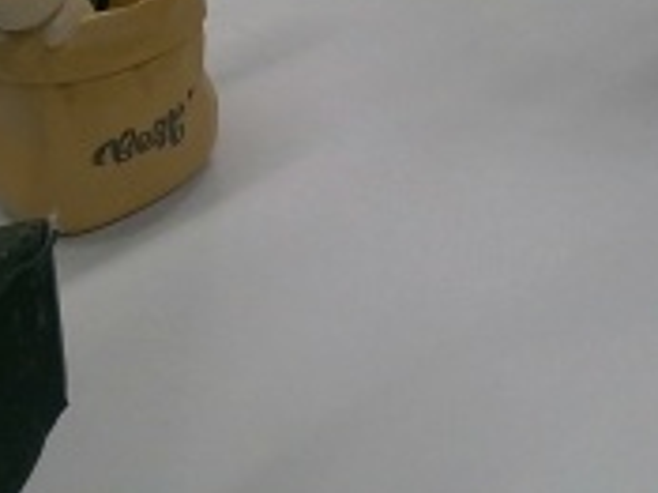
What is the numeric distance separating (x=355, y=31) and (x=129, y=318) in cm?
18.1

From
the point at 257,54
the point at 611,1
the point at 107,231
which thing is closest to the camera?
the point at 107,231

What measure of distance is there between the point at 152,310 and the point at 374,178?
0.312 feet

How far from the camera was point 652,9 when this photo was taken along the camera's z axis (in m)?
0.390

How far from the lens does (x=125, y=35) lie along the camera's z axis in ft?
0.760

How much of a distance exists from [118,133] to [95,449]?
9.4 cm

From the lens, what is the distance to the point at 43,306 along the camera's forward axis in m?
0.091

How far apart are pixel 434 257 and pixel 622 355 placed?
0.212ft

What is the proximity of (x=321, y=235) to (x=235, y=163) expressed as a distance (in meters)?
0.048

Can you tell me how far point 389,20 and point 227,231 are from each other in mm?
151

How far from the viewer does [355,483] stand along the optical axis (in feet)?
0.702

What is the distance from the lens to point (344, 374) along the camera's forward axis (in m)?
0.238

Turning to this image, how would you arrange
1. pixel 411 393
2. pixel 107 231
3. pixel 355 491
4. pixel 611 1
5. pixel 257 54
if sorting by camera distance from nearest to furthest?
1. pixel 355 491
2. pixel 411 393
3. pixel 107 231
4. pixel 257 54
5. pixel 611 1

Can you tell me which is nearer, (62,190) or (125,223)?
(62,190)

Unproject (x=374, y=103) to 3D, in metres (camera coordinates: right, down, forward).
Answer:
(0.018, -0.058, 0.328)

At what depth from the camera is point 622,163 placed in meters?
0.308

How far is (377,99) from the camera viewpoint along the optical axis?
33.1 cm

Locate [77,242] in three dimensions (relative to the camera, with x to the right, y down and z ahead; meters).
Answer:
(-0.084, -0.001, 0.270)

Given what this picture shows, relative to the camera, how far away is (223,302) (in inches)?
10.01

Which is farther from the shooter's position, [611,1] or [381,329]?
[611,1]

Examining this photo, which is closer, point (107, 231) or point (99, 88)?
point (99, 88)

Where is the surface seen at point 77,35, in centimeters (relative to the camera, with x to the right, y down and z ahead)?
(-7.0, -5.9, 22.2)

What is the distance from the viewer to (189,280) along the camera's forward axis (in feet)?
0.854
